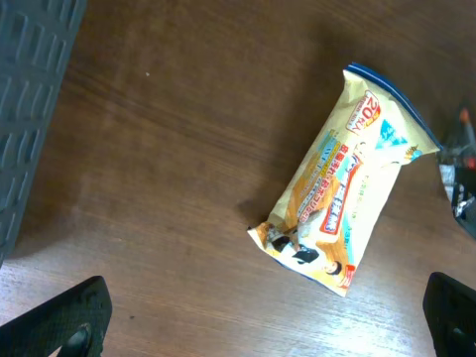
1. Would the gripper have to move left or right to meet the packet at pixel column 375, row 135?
Right.
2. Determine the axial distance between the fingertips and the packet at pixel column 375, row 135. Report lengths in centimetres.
About 22.4 centimetres.
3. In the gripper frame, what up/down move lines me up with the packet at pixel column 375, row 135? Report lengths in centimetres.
Down: 2.6 centimetres.
